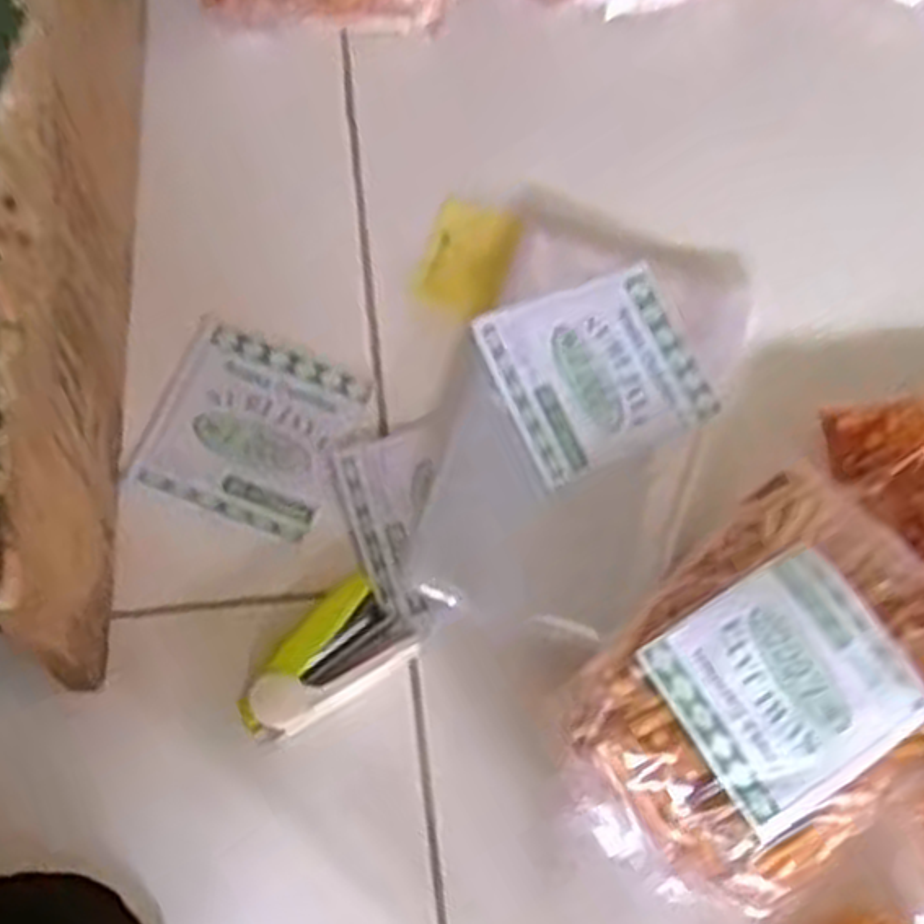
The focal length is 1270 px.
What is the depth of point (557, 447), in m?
0.622
